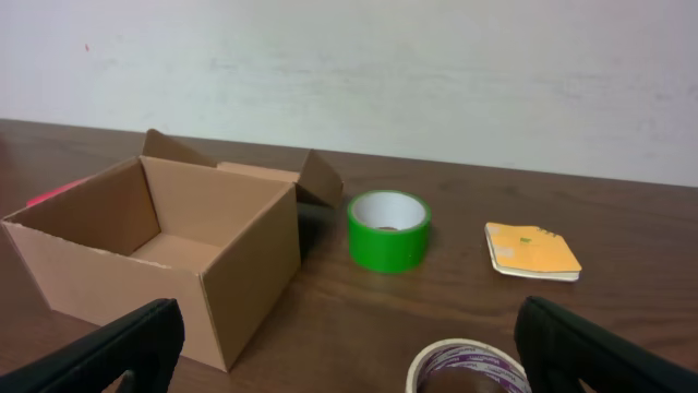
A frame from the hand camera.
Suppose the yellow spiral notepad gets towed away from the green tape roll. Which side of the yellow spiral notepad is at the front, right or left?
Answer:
right
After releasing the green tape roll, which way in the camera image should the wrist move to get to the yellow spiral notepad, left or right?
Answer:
right
